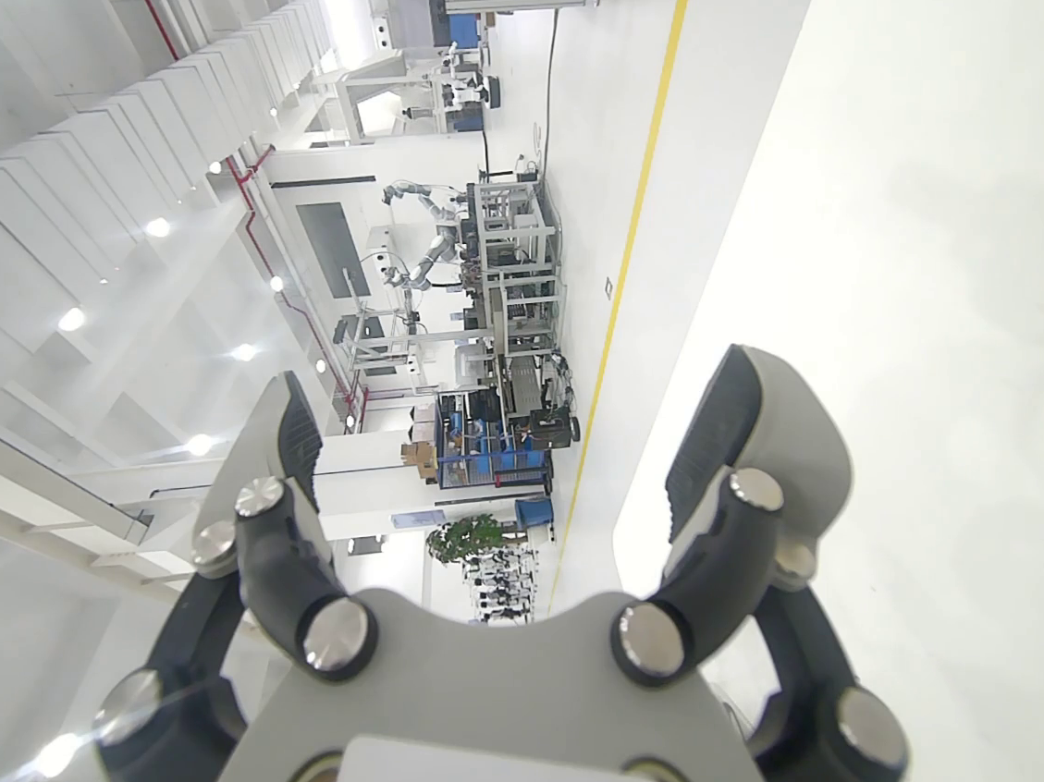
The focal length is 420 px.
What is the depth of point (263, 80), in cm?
497.2
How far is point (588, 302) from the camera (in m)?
3.334
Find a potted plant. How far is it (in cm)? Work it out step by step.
Position in the image: (467, 537)
Endpoints: (428, 550), (504, 525)
Span in the image = √((504 − 428)² + (550 − 525)²) = 80 px
True span ≈ 113.8 cm
Distance = focal length × true span ÷ span in the image = 420 × 113.8 ÷ 80 = 597.5 cm
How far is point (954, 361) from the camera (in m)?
0.192
